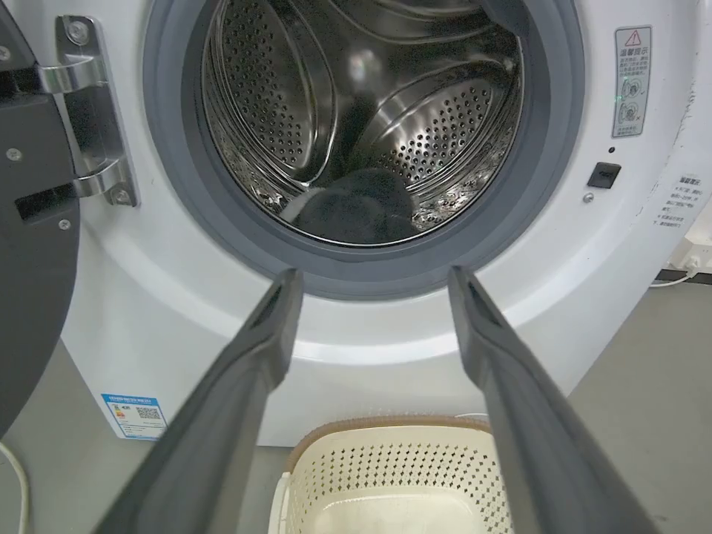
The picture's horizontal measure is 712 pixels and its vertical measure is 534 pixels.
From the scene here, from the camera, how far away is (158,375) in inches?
17.12

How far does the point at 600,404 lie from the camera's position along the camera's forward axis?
672 mm

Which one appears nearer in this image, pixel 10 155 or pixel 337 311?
pixel 10 155

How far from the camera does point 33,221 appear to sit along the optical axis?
0.249 m

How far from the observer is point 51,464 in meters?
0.518

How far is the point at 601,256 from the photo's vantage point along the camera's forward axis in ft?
1.076

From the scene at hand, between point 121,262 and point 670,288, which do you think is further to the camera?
point 670,288

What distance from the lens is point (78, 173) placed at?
283 millimetres

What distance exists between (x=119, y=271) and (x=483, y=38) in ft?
1.988

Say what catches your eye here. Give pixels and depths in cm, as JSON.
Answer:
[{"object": "washer", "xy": [369, 278], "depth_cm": 38.0}, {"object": "plush laundry", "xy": [359, 212], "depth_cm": 49.3}]

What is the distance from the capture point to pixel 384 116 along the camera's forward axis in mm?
640

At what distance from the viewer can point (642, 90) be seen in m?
0.254

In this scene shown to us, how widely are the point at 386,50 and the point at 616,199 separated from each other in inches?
17.26

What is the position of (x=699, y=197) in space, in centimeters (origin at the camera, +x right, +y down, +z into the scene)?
(29.7, -6.0, 28.5)

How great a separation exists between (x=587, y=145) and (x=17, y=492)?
0.783 meters

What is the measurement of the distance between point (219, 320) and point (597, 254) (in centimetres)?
38.8

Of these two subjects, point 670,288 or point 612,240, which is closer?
point 612,240

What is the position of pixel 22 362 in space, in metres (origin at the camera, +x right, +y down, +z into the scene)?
(-0.251, 0.072, 0.279)
